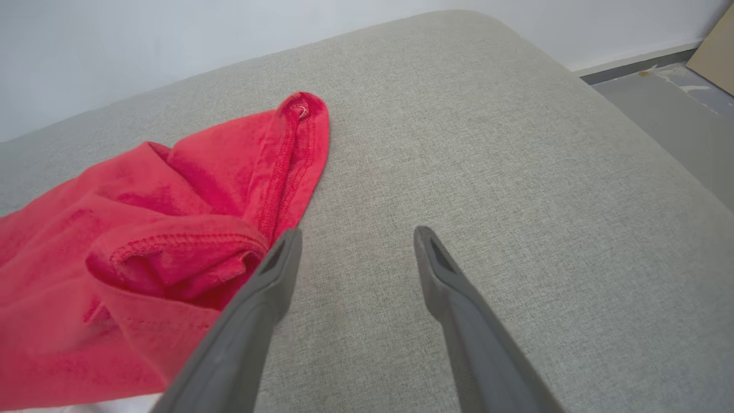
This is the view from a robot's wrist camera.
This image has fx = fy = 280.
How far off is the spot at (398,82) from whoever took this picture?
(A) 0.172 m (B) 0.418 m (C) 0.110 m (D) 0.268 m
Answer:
D
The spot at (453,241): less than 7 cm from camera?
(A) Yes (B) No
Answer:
B
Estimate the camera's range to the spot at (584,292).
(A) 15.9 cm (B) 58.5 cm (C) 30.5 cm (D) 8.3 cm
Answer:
A
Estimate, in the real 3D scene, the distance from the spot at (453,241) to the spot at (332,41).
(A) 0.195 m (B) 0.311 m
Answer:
B
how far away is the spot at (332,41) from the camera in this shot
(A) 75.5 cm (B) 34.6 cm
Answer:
B
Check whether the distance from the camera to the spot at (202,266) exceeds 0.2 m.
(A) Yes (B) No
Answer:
B
